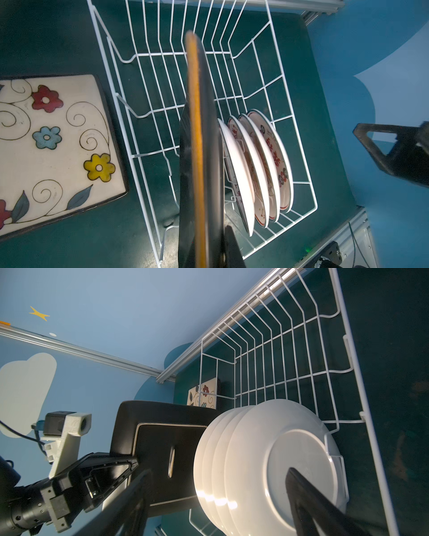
In this image, the white holder seen at <67, 434> sits on the gripper's left.
Moving straight along its axis, the tool tip reaches the level of the white holder seen at <67, 434> after 11 cm.
